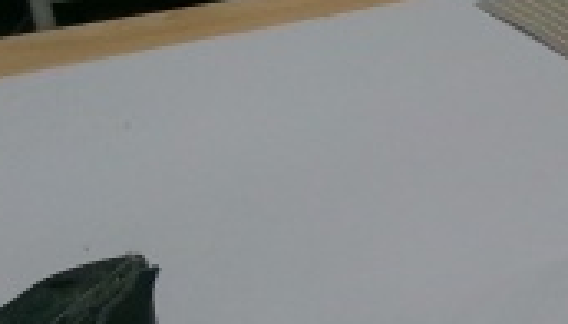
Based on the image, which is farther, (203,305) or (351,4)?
(351,4)

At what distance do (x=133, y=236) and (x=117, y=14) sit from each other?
151.5 cm

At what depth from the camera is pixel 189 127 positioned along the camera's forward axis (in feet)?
1.168

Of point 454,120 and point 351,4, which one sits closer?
point 454,120

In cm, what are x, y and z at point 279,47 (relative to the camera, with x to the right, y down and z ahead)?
(-0.1, -6.4, 42.9)

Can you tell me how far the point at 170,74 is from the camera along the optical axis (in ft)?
1.321

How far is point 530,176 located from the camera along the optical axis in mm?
309

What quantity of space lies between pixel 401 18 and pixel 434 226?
21.2 cm

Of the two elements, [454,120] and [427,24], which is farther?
[427,24]

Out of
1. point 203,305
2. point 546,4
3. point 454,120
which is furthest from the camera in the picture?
point 546,4

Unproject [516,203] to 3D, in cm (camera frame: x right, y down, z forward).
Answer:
(9.8, 1.7, 29.4)

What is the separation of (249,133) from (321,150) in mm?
36

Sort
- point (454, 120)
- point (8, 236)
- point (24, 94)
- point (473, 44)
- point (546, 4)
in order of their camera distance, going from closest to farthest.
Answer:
point (8, 236) → point (454, 120) → point (24, 94) → point (473, 44) → point (546, 4)

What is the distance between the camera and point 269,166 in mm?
325

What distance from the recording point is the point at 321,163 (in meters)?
0.325

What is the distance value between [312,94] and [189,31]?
0.419 ft

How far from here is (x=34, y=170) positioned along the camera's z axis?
33.0 cm

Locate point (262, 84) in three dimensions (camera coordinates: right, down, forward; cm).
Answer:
(-0.9, -4.0, 39.1)

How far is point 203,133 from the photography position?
350 millimetres

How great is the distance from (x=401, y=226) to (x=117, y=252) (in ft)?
0.350

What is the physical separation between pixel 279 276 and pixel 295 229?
0.027 m

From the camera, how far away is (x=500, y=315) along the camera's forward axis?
0.239 metres

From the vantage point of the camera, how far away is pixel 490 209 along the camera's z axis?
0.290m
